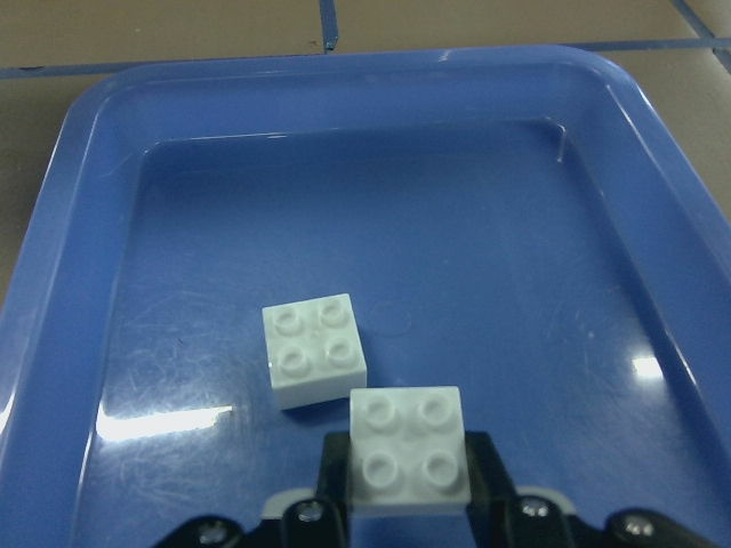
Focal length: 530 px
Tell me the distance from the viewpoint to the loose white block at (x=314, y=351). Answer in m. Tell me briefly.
The loose white block at (x=314, y=351) has a depth from the camera of 0.182 metres.
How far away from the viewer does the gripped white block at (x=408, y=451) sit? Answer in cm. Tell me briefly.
The gripped white block at (x=408, y=451) has a depth from the camera of 14.6 centimetres.
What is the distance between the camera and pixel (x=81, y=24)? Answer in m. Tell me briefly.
Pixel (x=81, y=24) lies at roughly 0.339 metres from the camera.
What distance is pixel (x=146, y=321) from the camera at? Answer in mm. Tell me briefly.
From the viewpoint of this photo, pixel (x=146, y=321) is 211 millimetres away.
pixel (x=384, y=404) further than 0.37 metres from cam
No
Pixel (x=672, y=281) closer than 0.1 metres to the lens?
No
